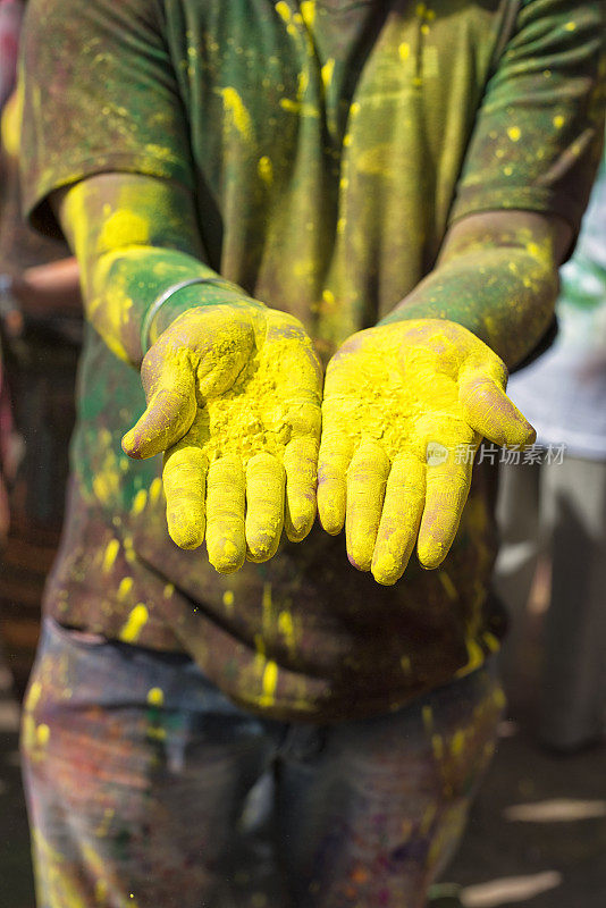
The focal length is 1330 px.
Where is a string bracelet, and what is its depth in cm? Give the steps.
Position in the image: (168, 296)
Edge pixels: (141, 327), (215, 277)
Size in pixels = √((215 - 141)² + (327 - 277)²) = 89 px
Actual size ≈ 6.2 cm
Depth = focal length × actual size / size in pixels = 1330 × 6.2 / 89 = 92.7 cm
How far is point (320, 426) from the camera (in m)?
0.889
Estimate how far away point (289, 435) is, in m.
0.877
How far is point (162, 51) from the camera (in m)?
0.991
